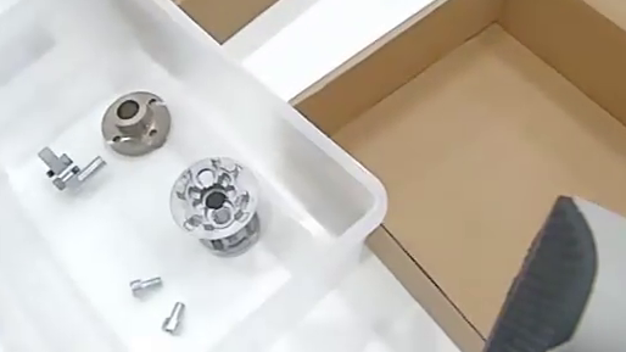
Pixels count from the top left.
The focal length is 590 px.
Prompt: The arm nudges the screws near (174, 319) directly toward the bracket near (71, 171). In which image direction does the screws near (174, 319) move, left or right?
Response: left

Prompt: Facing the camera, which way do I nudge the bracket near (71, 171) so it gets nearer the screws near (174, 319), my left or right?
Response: left

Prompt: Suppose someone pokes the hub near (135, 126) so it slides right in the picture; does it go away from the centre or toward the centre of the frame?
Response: toward the centre

